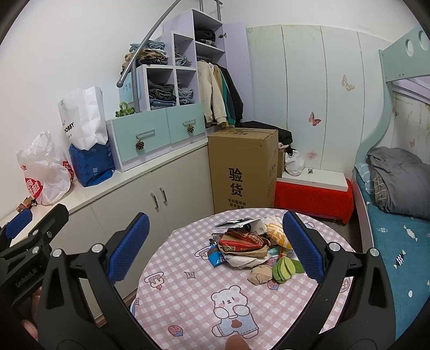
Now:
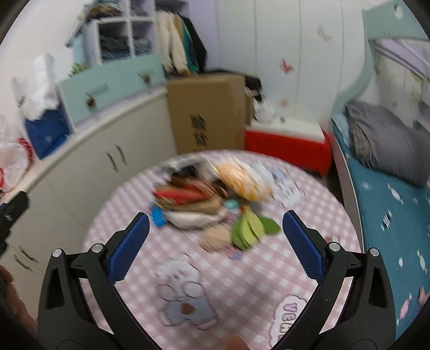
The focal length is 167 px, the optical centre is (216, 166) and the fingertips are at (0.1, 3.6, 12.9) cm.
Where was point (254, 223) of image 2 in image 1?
[289, 264]
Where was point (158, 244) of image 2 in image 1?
[215, 278]
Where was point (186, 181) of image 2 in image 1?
[242, 234]
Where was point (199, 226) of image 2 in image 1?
[248, 266]
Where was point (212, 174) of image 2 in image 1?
[263, 229]
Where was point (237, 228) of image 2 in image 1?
[277, 267]
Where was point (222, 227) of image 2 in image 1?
[266, 267]
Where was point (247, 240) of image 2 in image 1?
[283, 276]
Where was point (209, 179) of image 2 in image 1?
[259, 233]
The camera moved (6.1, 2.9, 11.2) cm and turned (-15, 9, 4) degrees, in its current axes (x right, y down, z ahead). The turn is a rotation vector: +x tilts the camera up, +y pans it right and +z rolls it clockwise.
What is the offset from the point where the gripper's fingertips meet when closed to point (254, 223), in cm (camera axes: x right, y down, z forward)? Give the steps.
In image 1: (289, 264)
Lens distortion: too large to triangulate
Estimated depth ≈ 25.9 cm
Right of the camera ≈ 6.4 cm
Down from the camera ≈ 9.4 cm
Offset = (right, down, depth) − fingertips = (6.4, 9.4, 25.9) − (0.1, 3.6, 12.9) = (6.3, 5.8, 13.0) cm
If I closed now, would that point be between the fingertips? no
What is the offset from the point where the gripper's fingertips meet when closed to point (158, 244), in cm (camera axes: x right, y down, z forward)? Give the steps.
In image 1: (215, 278)
Lens distortion: too large to triangulate
Estimated depth ≈ 26.4 cm
Right of the camera ≈ -10.3 cm
Down from the camera ≈ 14.1 cm
Offset = (right, down, depth) − fingertips = (-10.3, 14.1, 26.4) − (0.1, 3.6, 12.9) = (-10.4, 10.5, 13.5) cm
If I closed now, would that point be between the fingertips? no
